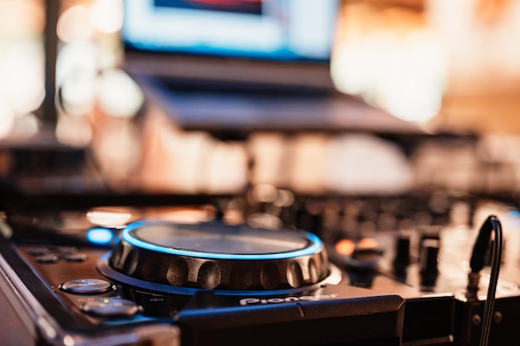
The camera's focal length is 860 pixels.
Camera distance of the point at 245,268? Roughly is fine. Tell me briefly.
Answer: Estimated at 78 cm.
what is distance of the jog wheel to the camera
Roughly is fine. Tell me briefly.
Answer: Roughly 78 cm from the viewpoint.
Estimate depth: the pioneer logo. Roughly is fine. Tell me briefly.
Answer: Close to 75 cm.
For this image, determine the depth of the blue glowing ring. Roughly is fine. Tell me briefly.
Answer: The blue glowing ring sits about 78 cm away.
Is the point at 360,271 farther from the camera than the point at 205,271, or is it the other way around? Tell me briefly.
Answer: The point at 360,271 is more distant.
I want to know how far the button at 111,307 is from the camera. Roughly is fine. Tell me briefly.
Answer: Roughly 71 cm from the viewpoint.
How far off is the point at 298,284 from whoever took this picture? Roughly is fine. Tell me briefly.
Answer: 80 cm or so.
